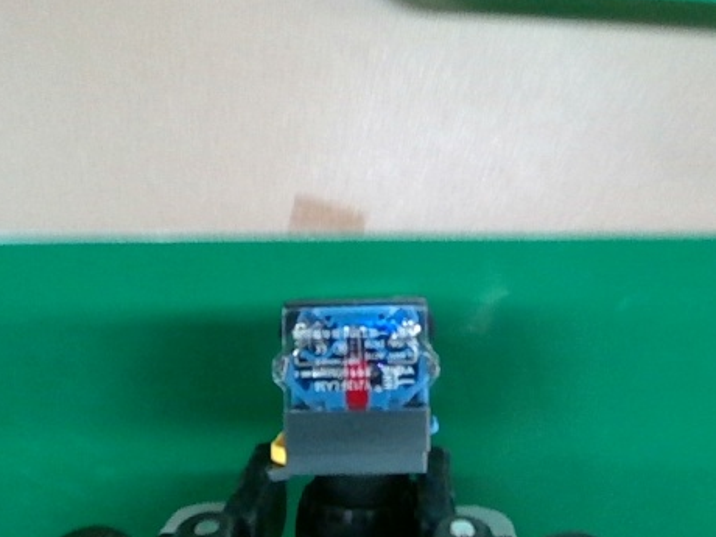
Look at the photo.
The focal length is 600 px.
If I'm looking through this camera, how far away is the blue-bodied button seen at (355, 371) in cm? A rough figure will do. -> about 13 cm
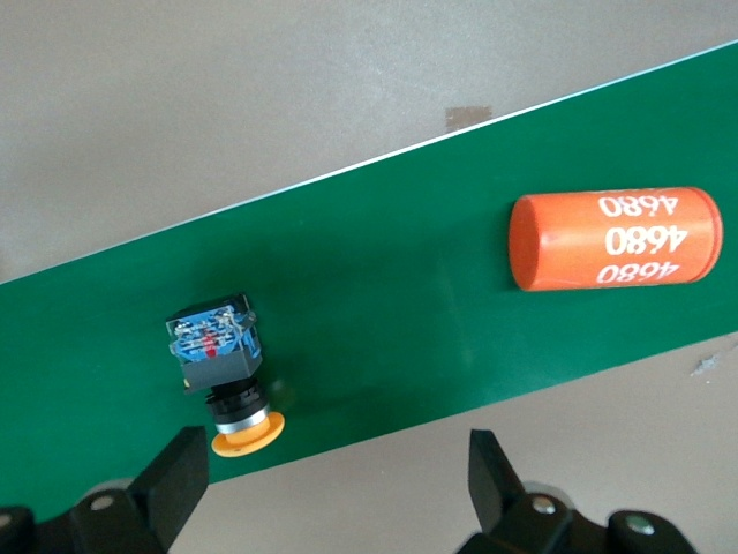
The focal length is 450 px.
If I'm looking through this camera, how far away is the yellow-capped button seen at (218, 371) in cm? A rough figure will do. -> about 22 cm
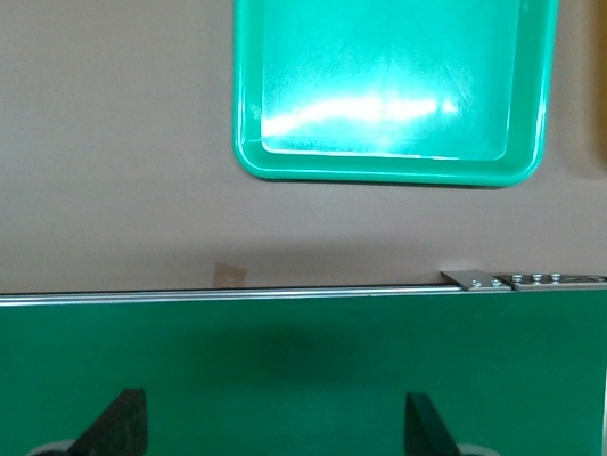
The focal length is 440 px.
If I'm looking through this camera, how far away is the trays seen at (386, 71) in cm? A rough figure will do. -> about 37 cm
